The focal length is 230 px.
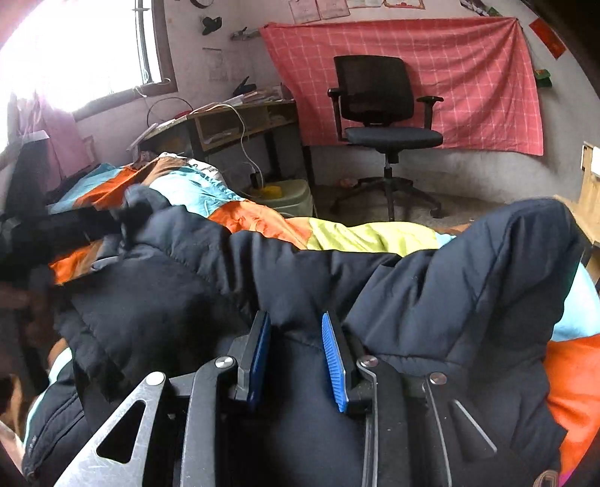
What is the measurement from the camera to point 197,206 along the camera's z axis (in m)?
0.371

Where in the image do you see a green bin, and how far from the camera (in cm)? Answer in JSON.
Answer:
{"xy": [293, 197], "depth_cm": 80.8}

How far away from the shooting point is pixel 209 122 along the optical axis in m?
0.708

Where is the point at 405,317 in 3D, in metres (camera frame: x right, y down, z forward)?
(0.064, 0.033, 0.122)

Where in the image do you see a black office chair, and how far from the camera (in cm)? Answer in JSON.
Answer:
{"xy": [386, 127], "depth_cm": 103.3}

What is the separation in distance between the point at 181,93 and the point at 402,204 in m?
1.455

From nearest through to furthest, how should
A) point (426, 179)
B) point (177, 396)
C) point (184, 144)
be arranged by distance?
point (177, 396) < point (184, 144) < point (426, 179)

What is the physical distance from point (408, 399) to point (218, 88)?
1595 millimetres

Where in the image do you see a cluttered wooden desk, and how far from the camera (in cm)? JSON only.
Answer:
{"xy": [233, 124], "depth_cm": 83.1}

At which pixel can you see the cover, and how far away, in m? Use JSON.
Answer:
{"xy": [360, 234], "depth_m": 0.335}

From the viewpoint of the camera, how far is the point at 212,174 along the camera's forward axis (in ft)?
1.890

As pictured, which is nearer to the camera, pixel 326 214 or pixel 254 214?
pixel 254 214

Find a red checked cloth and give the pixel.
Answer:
[450,75]

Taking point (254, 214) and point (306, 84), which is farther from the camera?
point (306, 84)

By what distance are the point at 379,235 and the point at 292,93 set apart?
143.8 centimetres

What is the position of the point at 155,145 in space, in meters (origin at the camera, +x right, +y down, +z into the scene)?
(-0.557, -0.455, 0.707)

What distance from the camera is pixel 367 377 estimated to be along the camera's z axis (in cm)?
7.4

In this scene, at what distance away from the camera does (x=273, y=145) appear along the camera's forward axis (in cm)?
165.6

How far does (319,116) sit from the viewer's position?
1322 millimetres

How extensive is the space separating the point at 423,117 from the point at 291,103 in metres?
0.818

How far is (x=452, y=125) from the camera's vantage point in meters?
1.041

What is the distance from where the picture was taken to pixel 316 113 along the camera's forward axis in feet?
4.310
